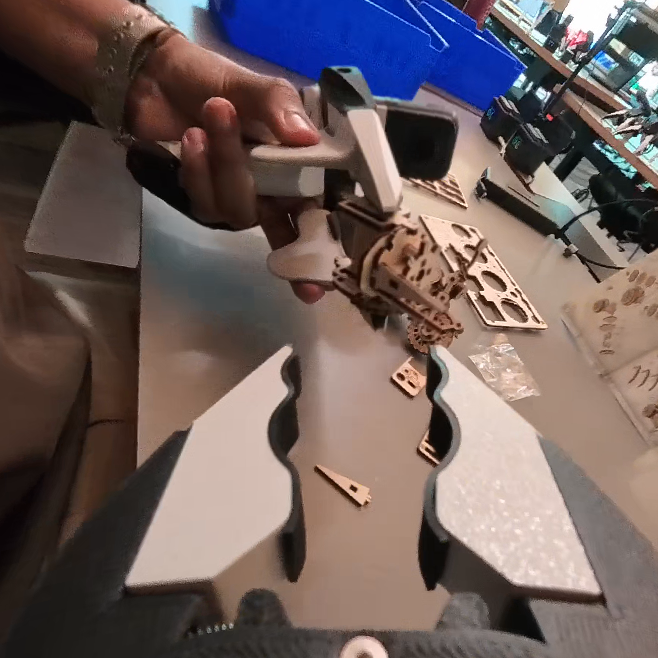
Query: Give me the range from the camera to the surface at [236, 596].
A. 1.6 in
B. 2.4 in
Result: B. 2.4 in
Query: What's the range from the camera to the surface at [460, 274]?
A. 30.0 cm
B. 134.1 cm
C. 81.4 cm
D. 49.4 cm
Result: A. 30.0 cm
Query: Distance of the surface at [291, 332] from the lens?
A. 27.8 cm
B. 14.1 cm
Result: A. 27.8 cm
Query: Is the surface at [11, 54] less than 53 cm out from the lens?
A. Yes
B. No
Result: A. Yes
